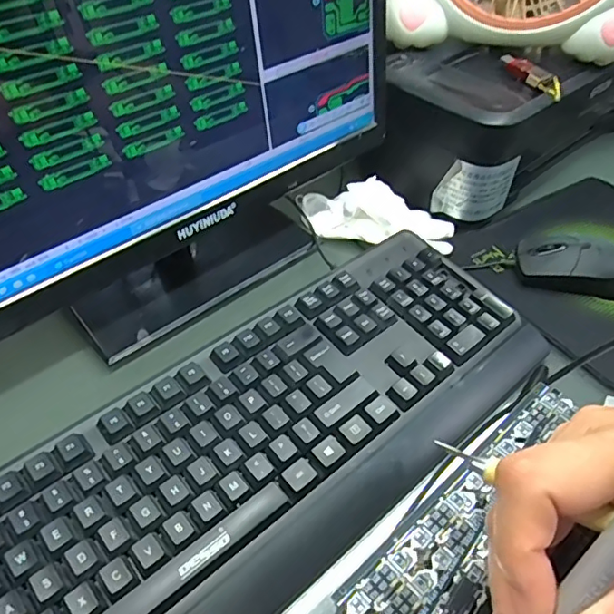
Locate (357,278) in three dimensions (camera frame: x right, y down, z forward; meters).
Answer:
(0.042, -0.023, 0.443)

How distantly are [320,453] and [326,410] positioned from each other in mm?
31

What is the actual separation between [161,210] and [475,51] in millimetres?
389

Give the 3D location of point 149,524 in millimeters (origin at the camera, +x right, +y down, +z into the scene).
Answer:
(-89, 122, 300)

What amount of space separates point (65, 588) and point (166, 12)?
0.344 m

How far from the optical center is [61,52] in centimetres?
31.4

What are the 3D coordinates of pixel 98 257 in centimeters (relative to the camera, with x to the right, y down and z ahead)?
(-15.1, -3.6, 38.6)

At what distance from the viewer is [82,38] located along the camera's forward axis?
31.8 centimetres

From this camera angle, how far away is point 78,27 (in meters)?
0.314

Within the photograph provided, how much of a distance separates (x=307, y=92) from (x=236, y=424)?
41.3cm

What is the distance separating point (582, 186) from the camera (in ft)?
2.037

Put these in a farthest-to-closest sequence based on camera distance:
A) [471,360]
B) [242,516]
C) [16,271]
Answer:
[471,360]
[16,271]
[242,516]

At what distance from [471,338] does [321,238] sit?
191mm

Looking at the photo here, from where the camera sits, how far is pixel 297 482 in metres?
0.325

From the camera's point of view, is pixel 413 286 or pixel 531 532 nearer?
pixel 531 532

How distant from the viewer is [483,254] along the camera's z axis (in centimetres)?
52.9

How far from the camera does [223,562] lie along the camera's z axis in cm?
29.7

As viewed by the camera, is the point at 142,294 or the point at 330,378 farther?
the point at 142,294

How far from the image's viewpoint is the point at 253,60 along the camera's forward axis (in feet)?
1.331

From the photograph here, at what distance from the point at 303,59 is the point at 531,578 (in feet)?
1.326

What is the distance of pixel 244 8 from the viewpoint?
382mm

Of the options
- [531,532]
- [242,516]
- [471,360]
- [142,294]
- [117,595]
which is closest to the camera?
[531,532]
